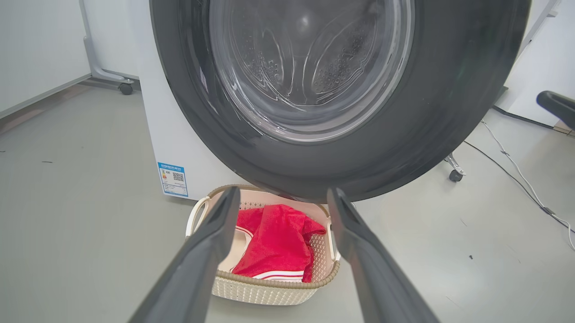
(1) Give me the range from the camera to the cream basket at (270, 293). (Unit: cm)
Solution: It's 39.0 cm away.
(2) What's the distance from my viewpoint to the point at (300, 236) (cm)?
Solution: That's 47.3 cm.
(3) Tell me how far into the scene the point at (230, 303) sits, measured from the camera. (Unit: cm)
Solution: Approximately 44.4 cm.
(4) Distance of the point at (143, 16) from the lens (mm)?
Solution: Around 356 mm.
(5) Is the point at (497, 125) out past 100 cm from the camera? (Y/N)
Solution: Y.
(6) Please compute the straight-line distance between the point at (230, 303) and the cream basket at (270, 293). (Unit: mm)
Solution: Best guess: 114 mm.
